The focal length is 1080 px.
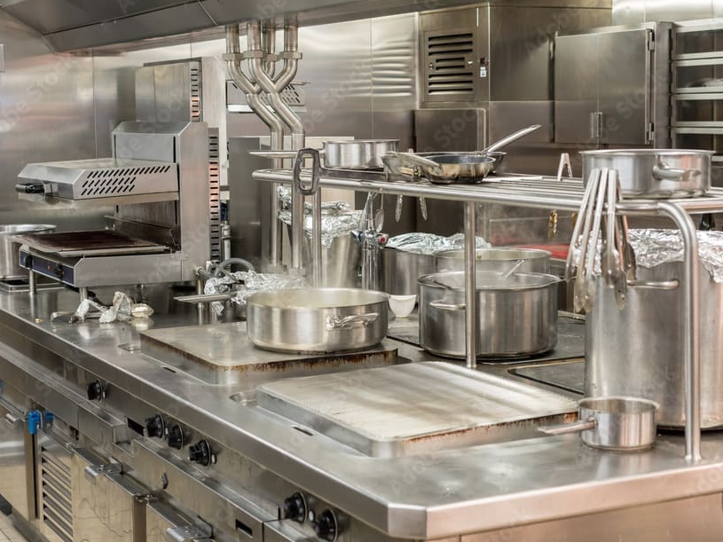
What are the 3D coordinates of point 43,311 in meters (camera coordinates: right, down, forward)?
(-1.10, 0.14, 3.73)

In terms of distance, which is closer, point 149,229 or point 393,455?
point 393,455

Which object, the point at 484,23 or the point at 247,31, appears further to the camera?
the point at 484,23

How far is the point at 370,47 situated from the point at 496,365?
3529 millimetres

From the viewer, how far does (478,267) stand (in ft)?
9.26

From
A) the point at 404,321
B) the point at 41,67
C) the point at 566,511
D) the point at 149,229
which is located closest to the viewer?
the point at 566,511

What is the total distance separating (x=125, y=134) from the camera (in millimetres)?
4243

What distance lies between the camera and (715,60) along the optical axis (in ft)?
15.9

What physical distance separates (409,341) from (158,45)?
2.69 m

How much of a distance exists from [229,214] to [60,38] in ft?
4.32

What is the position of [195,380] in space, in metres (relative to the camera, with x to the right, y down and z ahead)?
(-0.40, 0.26, 2.57)

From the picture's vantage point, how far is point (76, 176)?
360cm

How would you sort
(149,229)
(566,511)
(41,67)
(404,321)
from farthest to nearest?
(41,67)
(149,229)
(404,321)
(566,511)

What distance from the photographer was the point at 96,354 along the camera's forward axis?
298 centimetres

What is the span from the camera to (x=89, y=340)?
3.21 m

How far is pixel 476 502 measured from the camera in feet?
5.35

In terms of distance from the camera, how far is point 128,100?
16.9 ft

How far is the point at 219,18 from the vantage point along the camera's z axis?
3398 mm

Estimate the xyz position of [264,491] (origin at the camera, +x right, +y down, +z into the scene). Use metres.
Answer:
(-0.19, 0.43, 2.10)

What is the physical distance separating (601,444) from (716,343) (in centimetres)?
27

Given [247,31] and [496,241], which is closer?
[247,31]

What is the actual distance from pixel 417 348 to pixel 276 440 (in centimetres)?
87

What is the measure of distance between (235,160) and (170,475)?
2.05 meters
